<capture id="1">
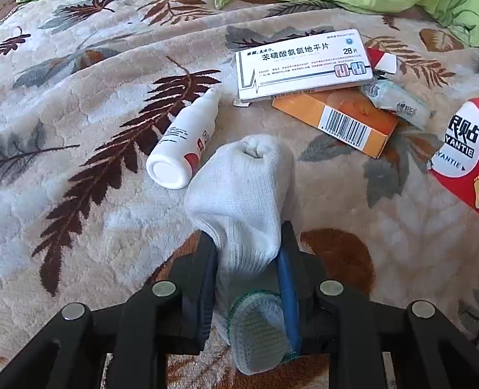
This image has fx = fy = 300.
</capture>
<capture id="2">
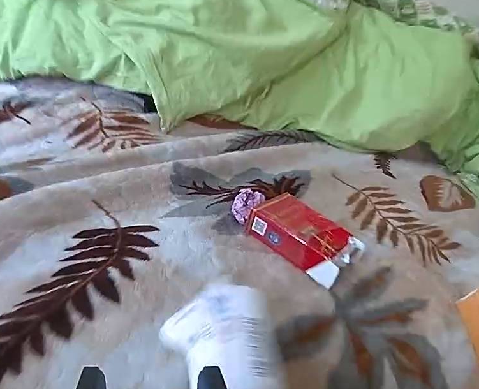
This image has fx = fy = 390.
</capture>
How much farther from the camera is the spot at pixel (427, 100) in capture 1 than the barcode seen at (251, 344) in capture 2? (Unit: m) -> 0.063 metres
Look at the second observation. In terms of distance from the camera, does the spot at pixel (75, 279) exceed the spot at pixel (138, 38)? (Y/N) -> N
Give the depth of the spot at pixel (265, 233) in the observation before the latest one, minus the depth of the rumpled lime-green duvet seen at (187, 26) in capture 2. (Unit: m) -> -0.375 metres
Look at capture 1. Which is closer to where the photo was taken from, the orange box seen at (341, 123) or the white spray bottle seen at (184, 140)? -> the white spray bottle
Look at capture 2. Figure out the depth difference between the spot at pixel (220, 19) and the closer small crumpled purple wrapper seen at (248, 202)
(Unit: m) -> around 0.165 metres
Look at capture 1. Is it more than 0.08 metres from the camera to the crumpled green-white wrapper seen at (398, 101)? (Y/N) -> Y
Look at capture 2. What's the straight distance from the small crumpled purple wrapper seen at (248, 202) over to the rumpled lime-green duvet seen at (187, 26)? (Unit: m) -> around 0.277 metres
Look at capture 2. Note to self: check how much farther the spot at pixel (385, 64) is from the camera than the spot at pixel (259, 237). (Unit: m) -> around 0.273 metres
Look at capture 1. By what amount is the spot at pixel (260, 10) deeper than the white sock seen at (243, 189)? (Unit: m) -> around 0.287 metres
